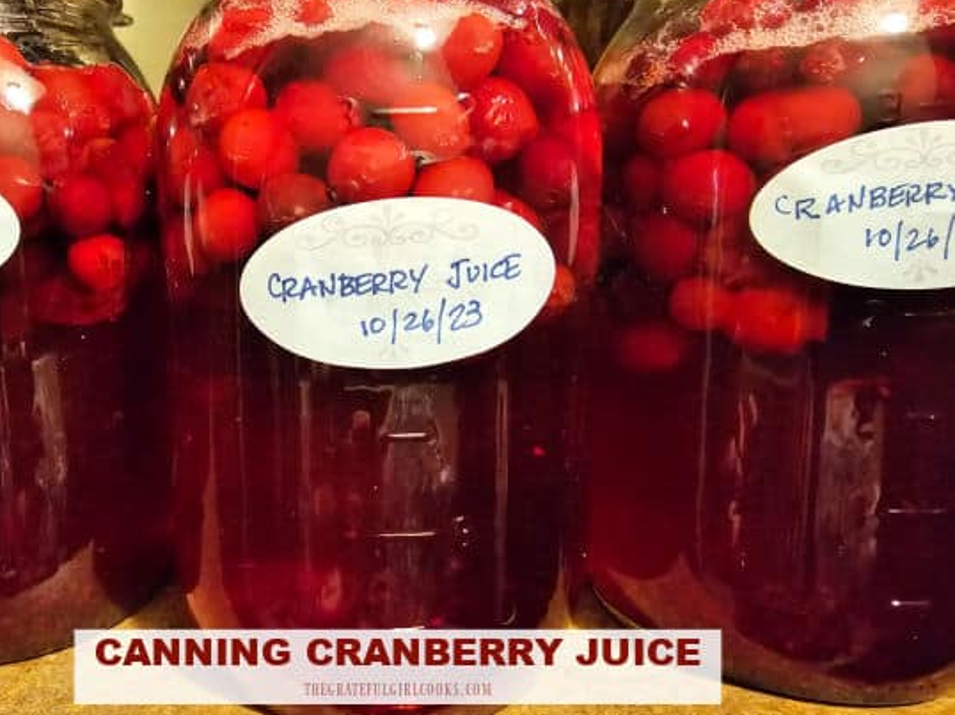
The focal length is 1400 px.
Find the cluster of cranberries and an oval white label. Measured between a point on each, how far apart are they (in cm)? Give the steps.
Cluster of cranberries: at (377, 110), depth ~ 28.5 cm
Oval white label: at (400, 282), depth ~ 28.5 cm
Gap across the image ~ 3.5 cm
Depth gap = 28.5 - 28.5 = 0.0 cm
Total distance = sqrt(gap across the image**2 + depth gap**2) = sqrt(3.5**2 + 0.0**2) = 3.5 cm
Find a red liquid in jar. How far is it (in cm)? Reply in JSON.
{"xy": [359, 435], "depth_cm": 29.5}
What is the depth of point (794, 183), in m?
0.29
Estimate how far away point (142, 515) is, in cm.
36.0
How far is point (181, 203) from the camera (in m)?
0.31
